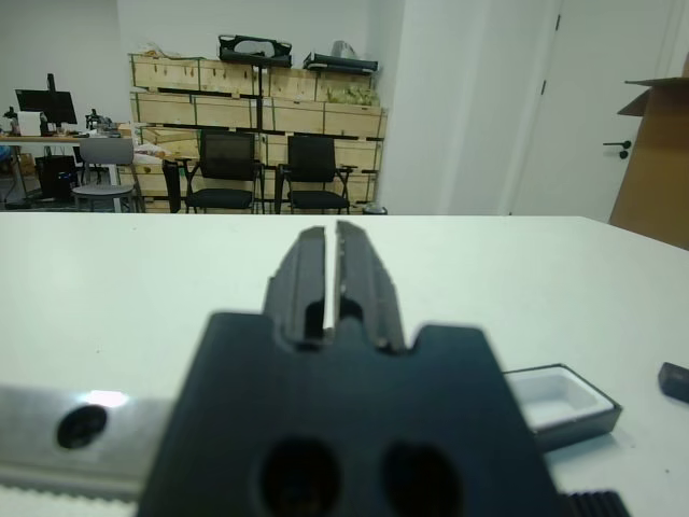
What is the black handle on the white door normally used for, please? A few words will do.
Opening and closing the door
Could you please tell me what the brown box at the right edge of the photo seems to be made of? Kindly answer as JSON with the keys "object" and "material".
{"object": "brown box", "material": "cardboard"}
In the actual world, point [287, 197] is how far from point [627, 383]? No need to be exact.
243 cm.
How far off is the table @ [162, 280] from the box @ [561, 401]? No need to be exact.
39 cm.
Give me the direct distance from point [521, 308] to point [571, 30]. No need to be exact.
314 cm.
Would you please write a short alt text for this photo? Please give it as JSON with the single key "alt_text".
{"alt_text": "View past a dark gripper over a white table, with chairs and stacked wooden crates in the background."}
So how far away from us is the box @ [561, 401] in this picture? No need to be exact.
22 cm.
